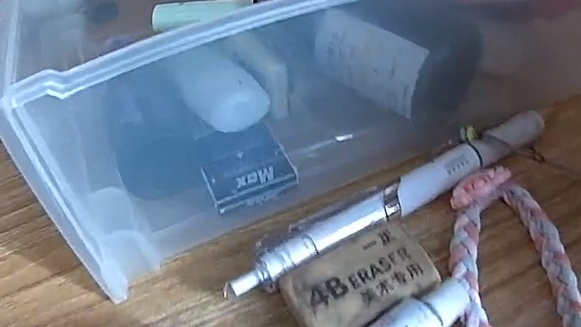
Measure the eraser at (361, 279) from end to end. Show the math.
True span ≈ 4.1 cm
Endpoints: (296, 318), (419, 246)
Span in the image = √((419 - 296)² + (318 - 246)²) = 143 px
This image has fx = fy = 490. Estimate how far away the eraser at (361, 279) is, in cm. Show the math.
Distance from the camera = focal length · true span / span in the image = 490 · 4.1 / 143 = 14.0 cm
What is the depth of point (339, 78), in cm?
12.1
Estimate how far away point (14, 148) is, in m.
0.082
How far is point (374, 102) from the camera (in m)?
0.137
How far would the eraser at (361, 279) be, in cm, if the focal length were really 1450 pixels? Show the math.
Distance from the camera = focal length · true span / span in the image = 1450 · 4.1 / 143 = 41.6 cm
